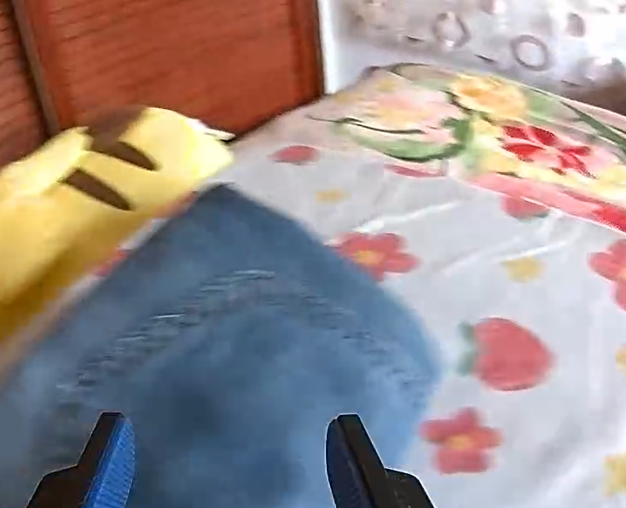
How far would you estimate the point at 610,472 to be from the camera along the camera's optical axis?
0.207 meters

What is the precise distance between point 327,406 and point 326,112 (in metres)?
0.987

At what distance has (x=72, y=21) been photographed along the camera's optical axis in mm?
682

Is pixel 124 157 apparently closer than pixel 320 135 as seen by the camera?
Yes

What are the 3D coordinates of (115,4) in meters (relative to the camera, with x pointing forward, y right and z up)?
(0.739, -0.287, 0.392)

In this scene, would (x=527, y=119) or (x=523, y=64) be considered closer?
(x=527, y=119)

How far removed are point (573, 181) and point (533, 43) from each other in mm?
1065

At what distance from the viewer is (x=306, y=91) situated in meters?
1.277

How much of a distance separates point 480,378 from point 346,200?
17.4cm

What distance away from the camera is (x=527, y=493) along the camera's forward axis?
0.666ft

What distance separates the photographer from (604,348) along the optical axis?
0.874 ft

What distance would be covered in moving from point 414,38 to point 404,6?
13.4 cm

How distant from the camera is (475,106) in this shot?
3.860 feet

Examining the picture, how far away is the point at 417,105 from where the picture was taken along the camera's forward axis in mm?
1145

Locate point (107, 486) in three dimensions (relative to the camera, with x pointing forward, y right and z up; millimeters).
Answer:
(88, -37, -43)

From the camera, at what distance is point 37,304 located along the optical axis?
451 millimetres

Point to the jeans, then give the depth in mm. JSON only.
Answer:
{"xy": [234, 396], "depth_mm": 150}

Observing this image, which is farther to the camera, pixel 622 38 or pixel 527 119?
pixel 622 38
